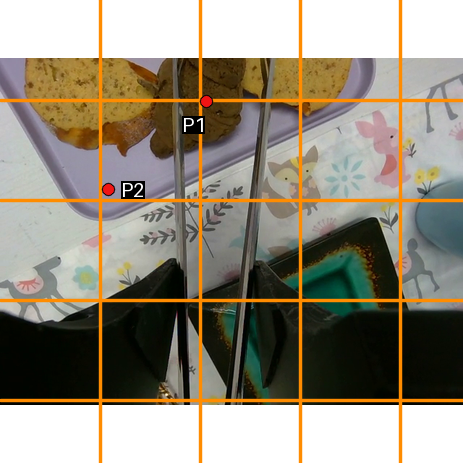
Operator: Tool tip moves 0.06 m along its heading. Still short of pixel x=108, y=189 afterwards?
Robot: yep
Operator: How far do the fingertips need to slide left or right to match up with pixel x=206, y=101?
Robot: 0.010 m to the left to line up with pixel x=206, y=101.
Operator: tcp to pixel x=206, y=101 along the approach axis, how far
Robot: Roughly 0.125 m.
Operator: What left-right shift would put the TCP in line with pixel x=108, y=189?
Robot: 0.107 m to the left, more or less.
